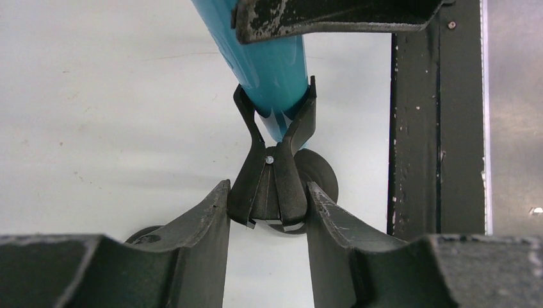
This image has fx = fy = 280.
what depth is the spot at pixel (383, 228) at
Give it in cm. 36.0 centimetres
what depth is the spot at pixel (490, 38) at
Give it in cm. 38.4 centimetres
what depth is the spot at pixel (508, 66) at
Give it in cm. 37.9 centimetres
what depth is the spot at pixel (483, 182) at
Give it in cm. 35.9 centimetres
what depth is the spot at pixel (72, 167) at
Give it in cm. 37.8 centimetres
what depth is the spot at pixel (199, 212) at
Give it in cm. 9.9 centimetres
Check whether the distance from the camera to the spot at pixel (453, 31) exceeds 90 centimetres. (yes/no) No
